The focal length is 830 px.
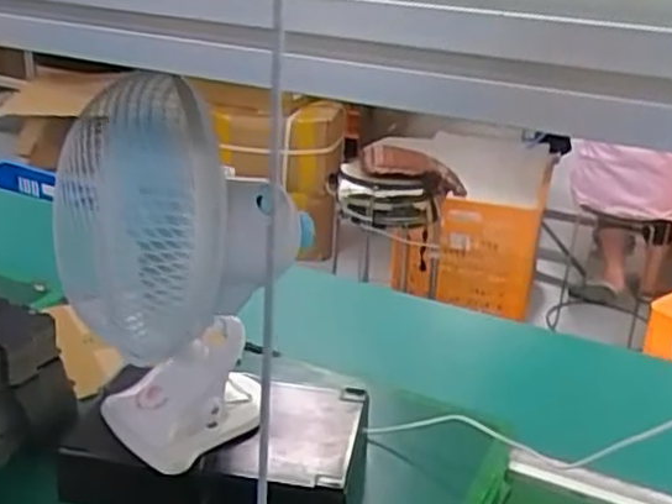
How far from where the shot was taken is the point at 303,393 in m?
0.805

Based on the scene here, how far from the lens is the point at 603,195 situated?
2.575 m

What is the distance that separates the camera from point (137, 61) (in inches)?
14.85

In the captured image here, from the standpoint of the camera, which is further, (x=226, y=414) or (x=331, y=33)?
(x=226, y=414)

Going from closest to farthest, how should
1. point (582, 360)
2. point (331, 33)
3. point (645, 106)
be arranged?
point (645, 106) < point (331, 33) < point (582, 360)

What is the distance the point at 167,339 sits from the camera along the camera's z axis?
631 millimetres

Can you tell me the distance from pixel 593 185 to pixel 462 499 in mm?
2035

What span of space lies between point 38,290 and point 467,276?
6.040 ft

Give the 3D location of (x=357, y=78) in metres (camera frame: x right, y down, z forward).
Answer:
(0.008, -0.066, 0.315)

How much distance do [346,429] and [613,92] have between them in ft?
1.744

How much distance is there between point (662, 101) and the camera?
0.273 meters

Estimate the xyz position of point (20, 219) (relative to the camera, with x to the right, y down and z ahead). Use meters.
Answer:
(-0.568, -0.059, 1.484)

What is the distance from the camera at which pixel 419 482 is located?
0.775 meters

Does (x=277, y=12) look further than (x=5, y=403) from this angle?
No

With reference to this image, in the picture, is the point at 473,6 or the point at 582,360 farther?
the point at 582,360

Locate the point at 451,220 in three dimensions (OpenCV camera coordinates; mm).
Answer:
(367, -100, 2645)

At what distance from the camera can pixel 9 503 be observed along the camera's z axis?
71.7 centimetres

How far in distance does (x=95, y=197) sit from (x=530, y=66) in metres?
0.405

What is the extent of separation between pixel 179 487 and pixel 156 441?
0.043m

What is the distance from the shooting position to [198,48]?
1.136ft

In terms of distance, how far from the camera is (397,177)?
90.65 inches

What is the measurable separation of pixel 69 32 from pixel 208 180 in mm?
155

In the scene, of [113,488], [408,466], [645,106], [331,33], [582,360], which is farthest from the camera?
[582,360]
